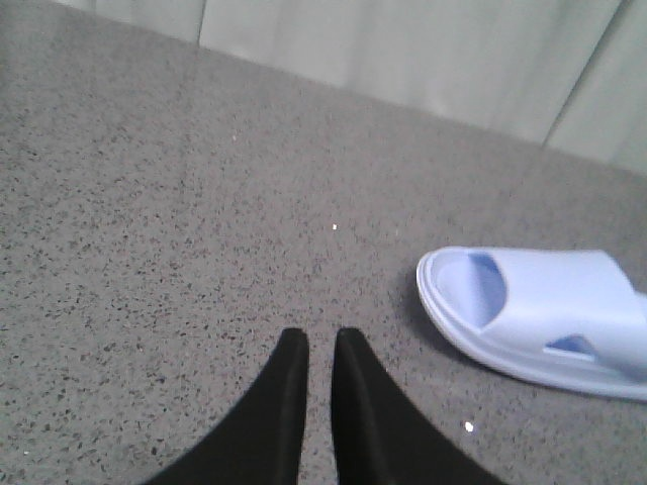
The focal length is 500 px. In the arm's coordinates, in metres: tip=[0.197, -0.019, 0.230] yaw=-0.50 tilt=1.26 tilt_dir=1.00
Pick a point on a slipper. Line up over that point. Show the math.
Slipper: at (556, 318)
Where the gripper would land: below the image
Gap right in the image ~ 0.160 m
Gap up in the image ~ 0.119 m
Image right, in the arm's axes = (cos(yaw), sin(yaw)) = (cos(-0.50), sin(-0.50)) = (0.878, -0.479)
Image up, in the arm's axes = (-sin(yaw), cos(yaw)) = (0.479, 0.878)
Move = gap right * image right + gap up * image up = 0.160 * (0.878, -0.479) + 0.119 * (0.479, 0.878) = (0.197, 0.028) m
New position = tip + move = (0.197, -0.019) + (0.197, 0.028) = (0.394, 0.009) m
Length of the move = sqrt(0.197**2 + 0.028**2) = 0.199 m
Lined up to begin with (within 0.02 m)? 0.199 >= 0.02, so no
